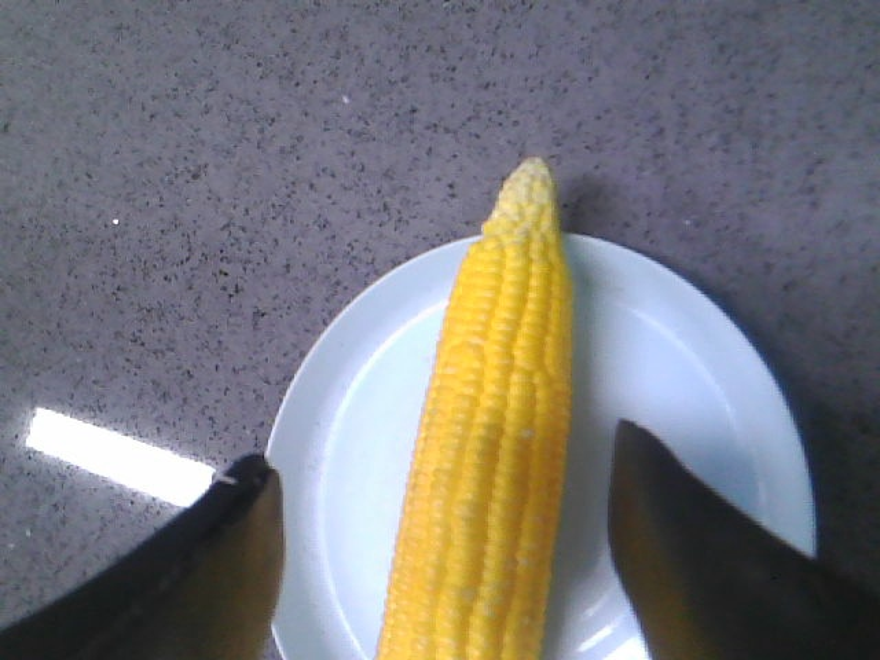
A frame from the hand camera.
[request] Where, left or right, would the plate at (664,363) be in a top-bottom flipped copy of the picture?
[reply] Right
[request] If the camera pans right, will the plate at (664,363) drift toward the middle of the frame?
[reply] Yes
